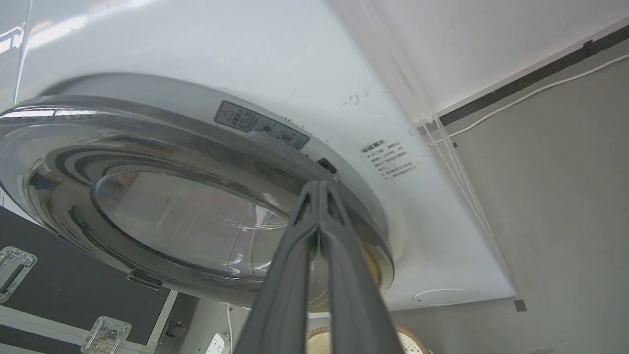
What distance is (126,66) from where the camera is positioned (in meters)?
0.158

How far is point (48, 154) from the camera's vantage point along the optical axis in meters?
0.170

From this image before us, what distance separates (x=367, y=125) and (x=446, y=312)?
1.709 feet

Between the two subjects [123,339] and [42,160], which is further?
[123,339]

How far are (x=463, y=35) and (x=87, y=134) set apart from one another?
743 mm

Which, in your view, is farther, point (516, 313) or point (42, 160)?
point (516, 313)

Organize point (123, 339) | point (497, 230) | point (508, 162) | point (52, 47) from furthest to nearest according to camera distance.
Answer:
point (123, 339) → point (508, 162) → point (497, 230) → point (52, 47)

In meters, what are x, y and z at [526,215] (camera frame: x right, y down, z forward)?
(0.456, 0.087, 0.498)

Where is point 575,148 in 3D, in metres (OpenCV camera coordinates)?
(0.577, -0.057, 0.499)

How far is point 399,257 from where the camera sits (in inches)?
12.74

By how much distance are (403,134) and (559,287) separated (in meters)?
0.496

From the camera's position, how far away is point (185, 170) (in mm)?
151

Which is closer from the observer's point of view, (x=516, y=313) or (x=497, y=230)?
(x=516, y=313)

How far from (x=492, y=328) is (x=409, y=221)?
379mm

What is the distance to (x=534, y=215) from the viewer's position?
48.8 centimetres

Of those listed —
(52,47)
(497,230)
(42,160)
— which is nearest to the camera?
(52,47)

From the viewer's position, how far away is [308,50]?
5.51 inches

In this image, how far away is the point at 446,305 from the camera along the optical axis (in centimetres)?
50.1

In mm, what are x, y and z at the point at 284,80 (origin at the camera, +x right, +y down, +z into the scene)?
(-18, -61, 155)

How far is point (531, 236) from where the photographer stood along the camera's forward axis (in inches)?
18.57

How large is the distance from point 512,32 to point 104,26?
78.5 cm

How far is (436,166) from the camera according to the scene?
0.197 m

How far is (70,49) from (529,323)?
27.54 inches
